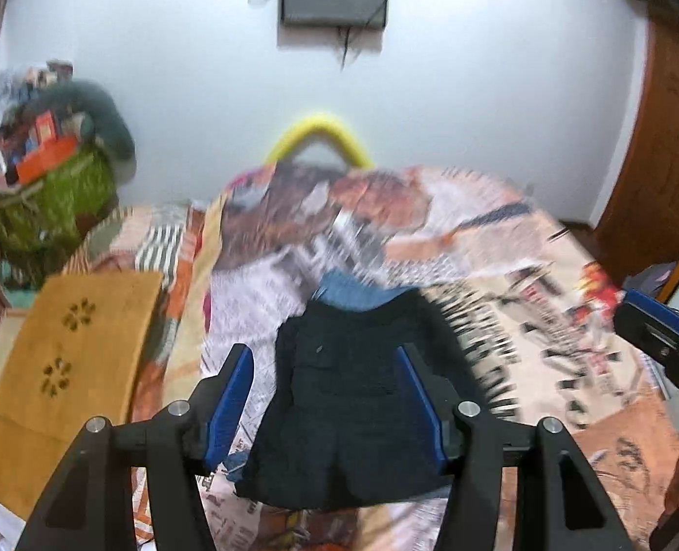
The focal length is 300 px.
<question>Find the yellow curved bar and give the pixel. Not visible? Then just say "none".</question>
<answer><317, 130></answer>
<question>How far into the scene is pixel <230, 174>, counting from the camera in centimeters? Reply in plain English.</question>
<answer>In camera coordinates, pixel <230, 174> has a depth of 125.8cm.</answer>
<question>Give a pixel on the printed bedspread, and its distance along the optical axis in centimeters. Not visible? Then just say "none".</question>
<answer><543, 301>, 45.2cm</answer>
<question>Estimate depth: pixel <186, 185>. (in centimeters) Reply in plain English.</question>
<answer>The photo places pixel <186, 185> at a depth of 125.0cm.</answer>
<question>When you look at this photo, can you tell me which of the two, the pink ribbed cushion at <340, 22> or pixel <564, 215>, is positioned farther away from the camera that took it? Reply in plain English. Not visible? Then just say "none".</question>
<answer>none</answer>
